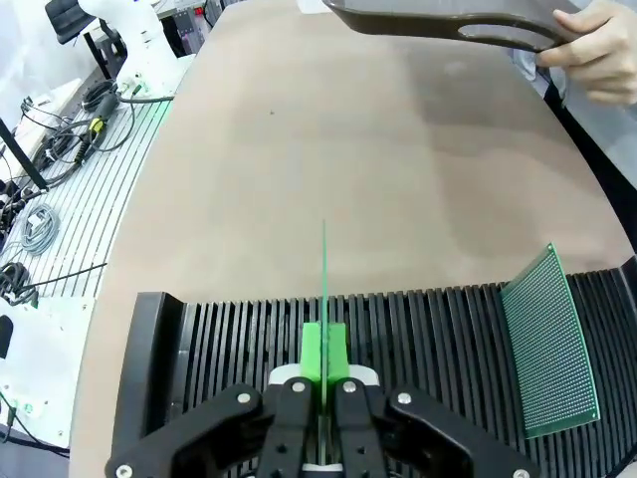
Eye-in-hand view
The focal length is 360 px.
Input: How far away does the black rack at [229, 339] sit from the point where this was shot?
Output: Roughly 27.6 centimeters.
Input: How far away does pixel [220, 94] sit from the point where this was shot?
Output: Roughly 52.8 centimeters.
Input: How far away does pixel [405, 335] sit from the point where this was shot?
Output: Roughly 26.2 centimeters.
